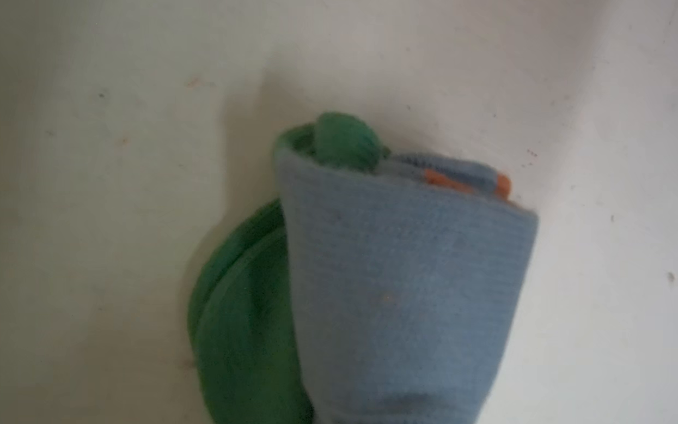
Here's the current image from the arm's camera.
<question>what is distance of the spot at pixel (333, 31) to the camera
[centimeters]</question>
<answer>10.4 centimeters</answer>
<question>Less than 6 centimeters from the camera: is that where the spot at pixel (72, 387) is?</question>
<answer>no</answer>
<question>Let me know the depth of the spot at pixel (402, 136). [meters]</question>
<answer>0.109 meters</answer>
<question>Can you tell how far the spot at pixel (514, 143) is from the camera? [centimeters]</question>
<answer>11.6 centimeters</answer>
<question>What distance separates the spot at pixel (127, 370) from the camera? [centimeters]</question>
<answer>10.0 centimeters</answer>
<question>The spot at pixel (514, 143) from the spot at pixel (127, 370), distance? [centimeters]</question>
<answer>12.8 centimeters</answer>
